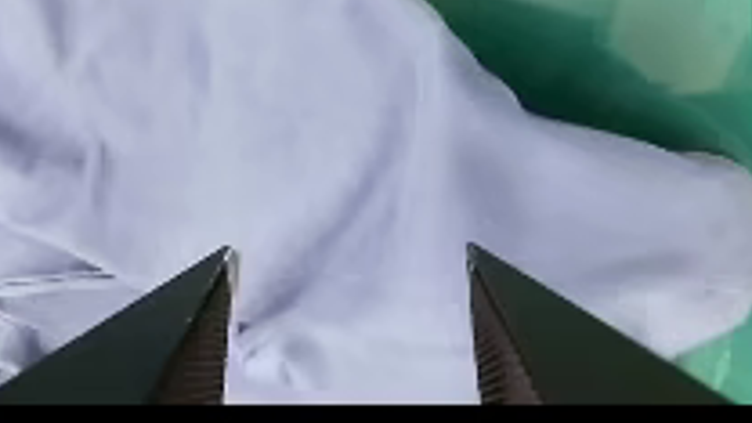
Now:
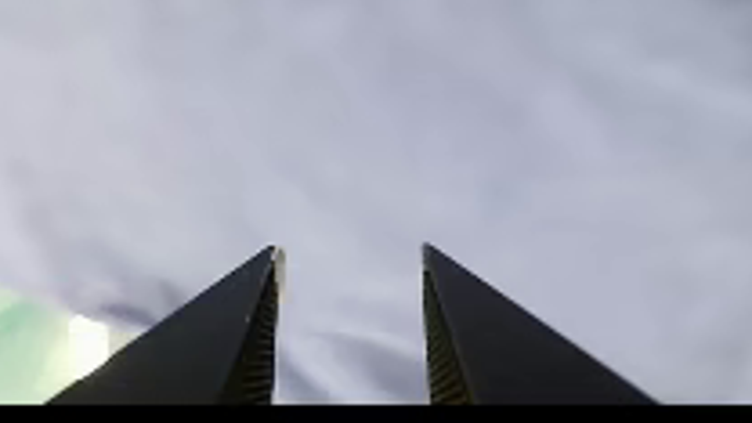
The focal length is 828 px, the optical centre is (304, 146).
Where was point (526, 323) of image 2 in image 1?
on the gripper
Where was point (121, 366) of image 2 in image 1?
on the gripper
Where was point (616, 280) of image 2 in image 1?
out of view
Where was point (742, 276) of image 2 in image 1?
out of view
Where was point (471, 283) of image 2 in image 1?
on the gripper
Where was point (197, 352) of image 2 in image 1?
on the gripper
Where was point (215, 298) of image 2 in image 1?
on the gripper
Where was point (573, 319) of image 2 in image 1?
out of view
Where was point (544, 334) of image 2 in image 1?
on the gripper
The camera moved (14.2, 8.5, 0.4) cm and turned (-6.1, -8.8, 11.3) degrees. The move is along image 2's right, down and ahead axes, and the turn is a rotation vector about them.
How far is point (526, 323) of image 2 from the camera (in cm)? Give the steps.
Same point in image 1: it moves with the camera, so can't triangulate
Depth by eye ≈ 12.6 cm
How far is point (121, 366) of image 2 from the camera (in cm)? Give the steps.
Same point in image 1: it moves with the camera, so can't triangulate
Depth by eye ≈ 11.4 cm
